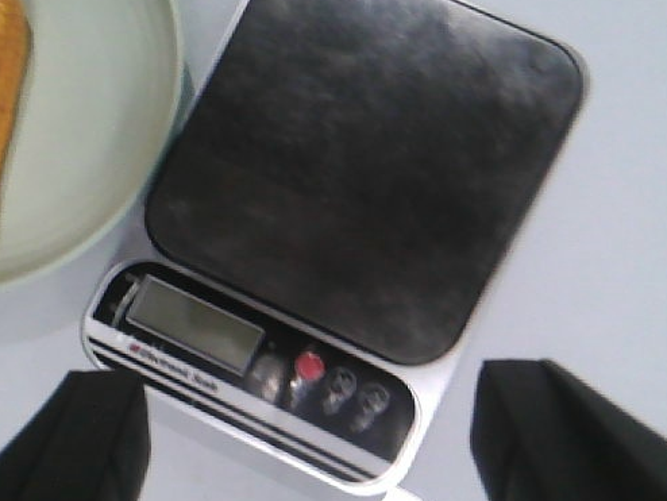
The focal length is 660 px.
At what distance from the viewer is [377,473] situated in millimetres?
270

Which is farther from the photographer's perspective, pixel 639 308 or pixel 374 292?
pixel 639 308

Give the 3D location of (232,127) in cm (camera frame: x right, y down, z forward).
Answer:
(-4.0, -4.9, 26.0)

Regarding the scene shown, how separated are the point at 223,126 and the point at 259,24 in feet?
0.140

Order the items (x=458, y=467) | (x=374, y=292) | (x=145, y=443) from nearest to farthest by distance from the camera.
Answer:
(x=145, y=443) → (x=374, y=292) → (x=458, y=467)

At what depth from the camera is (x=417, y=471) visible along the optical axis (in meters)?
0.292

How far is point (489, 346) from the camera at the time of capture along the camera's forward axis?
0.969 ft

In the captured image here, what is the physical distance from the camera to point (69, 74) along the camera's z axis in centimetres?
29.2

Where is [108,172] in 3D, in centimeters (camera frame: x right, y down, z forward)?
(-9.9, -3.5, 28.8)

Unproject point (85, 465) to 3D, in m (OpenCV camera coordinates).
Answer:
(-0.032, 0.027, 0.084)

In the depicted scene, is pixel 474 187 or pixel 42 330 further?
pixel 42 330

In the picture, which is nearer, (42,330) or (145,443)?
(145,443)

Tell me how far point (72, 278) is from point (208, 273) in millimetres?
77

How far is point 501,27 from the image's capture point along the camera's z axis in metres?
0.262

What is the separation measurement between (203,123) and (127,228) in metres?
0.056

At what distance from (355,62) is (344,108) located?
19mm

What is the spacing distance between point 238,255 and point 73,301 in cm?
8.9

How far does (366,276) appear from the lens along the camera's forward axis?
0.259 meters

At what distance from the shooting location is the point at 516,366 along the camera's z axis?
11.0 cm

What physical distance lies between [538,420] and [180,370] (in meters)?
0.198

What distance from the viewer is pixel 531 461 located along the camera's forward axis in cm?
9.0

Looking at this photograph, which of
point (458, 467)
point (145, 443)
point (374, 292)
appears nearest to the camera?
point (145, 443)

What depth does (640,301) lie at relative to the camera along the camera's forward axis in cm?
29.7
